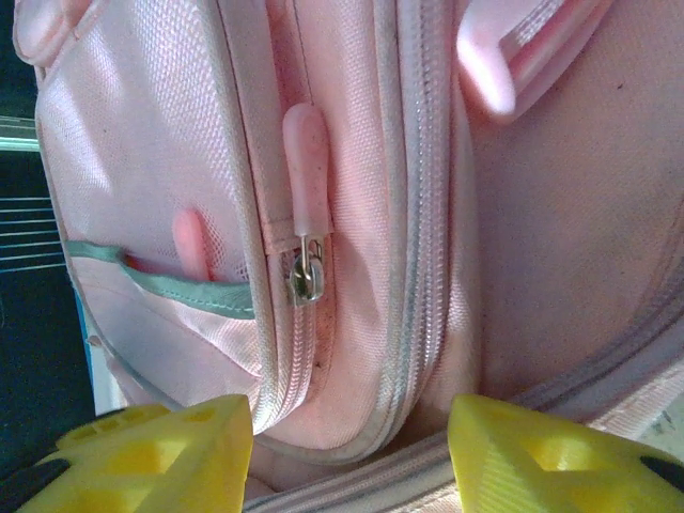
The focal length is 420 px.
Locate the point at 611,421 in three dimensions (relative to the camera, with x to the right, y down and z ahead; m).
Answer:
(0.054, 0.033, 0.084)

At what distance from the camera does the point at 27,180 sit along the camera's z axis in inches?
25.96

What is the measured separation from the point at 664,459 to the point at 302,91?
0.344ft

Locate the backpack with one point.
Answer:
(353, 322)

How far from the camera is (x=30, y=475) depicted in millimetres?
61

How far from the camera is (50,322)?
0.653 meters

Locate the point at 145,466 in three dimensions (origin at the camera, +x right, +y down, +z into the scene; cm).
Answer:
(-3.5, 3.6, 7.3)

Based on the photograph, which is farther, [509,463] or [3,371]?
[3,371]

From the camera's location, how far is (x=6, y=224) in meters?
0.634

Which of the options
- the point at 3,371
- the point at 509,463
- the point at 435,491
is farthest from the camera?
the point at 3,371

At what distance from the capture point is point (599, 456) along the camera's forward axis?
0.064 m

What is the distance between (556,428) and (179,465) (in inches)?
2.47

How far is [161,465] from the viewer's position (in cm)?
7.3

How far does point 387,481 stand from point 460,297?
0.050 meters

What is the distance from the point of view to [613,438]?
0.068m

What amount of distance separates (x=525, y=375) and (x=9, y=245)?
0.768 meters

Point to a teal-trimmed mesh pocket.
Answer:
(161, 282)

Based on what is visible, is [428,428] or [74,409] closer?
[428,428]

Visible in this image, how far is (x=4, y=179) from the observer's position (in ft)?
2.101
